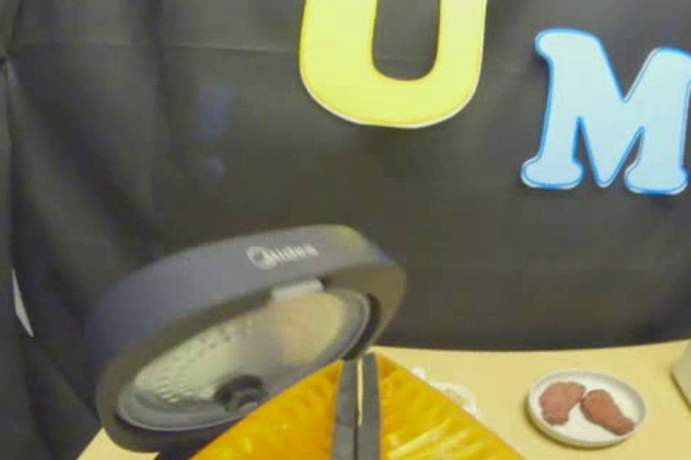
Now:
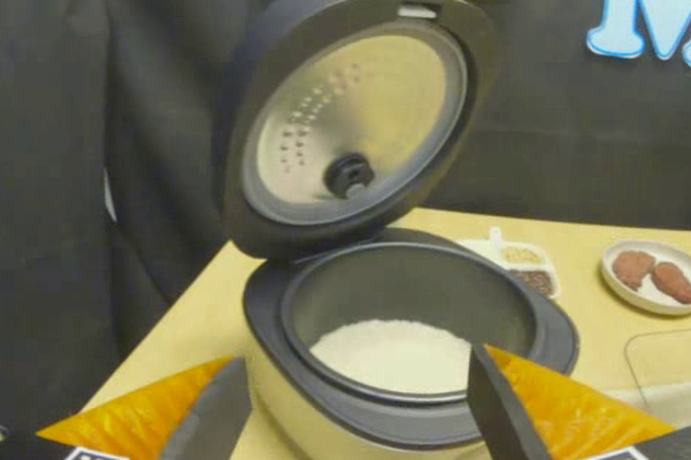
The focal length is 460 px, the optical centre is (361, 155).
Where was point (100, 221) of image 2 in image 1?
[14, 338]
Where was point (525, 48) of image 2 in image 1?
[454, 183]
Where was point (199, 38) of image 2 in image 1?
[105, 160]
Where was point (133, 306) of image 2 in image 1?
[57, 418]
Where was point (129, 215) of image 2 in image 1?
[46, 330]
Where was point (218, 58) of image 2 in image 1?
[125, 187]
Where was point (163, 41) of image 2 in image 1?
[69, 159]
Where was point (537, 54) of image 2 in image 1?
[467, 189]
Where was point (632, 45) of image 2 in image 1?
[570, 174]
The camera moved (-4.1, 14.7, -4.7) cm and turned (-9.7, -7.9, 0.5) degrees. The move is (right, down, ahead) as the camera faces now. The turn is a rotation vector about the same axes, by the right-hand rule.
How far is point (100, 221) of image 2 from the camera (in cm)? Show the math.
Match in image 1: (14, 338)
Lens distortion: too large to triangulate
Depth ~ 87.3 cm
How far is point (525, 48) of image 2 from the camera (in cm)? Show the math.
Match in image 1: (454, 183)
Lens distortion: too large to triangulate
Depth ~ 80.3 cm
